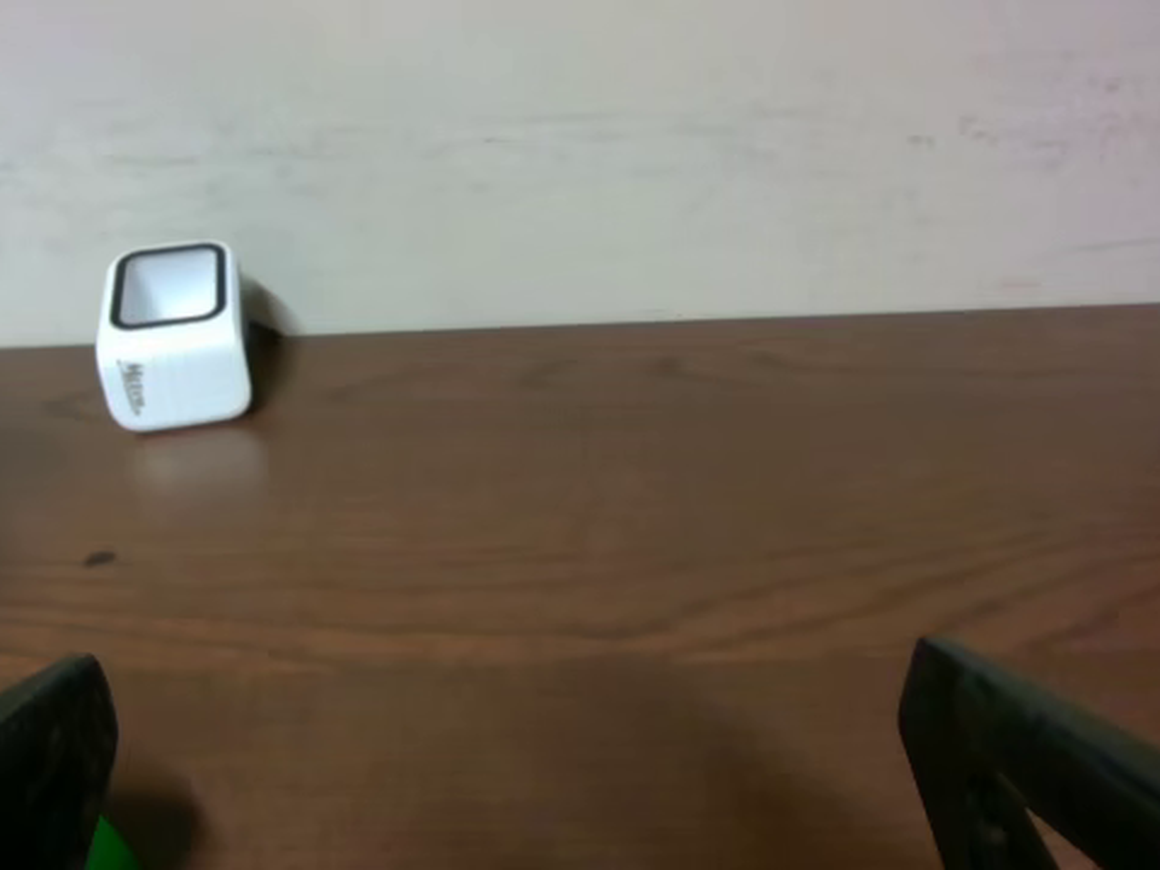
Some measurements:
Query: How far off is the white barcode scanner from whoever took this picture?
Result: 48 centimetres
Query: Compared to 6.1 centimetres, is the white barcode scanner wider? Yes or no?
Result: Yes
